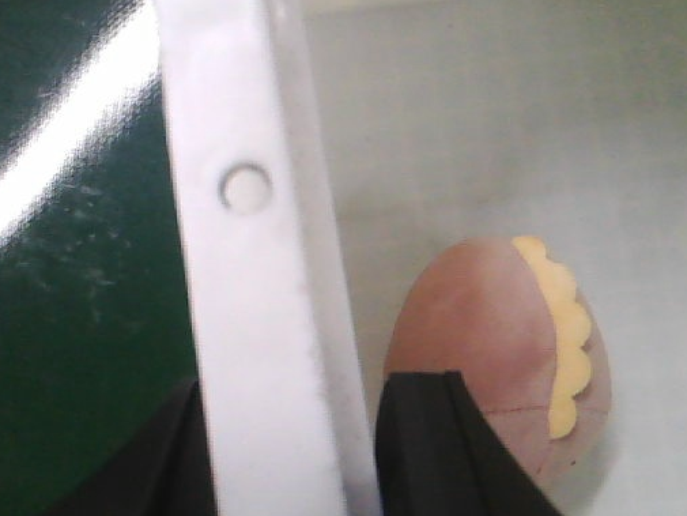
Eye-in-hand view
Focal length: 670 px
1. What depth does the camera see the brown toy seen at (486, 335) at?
It's about 220 millimeters away.
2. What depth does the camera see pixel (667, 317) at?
It's about 286 millimeters away.
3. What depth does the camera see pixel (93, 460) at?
It's about 281 millimeters away.
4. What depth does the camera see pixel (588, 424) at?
It's about 215 millimeters away.
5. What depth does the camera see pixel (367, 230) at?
It's about 287 millimeters away.
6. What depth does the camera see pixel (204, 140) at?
It's about 74 millimeters away.
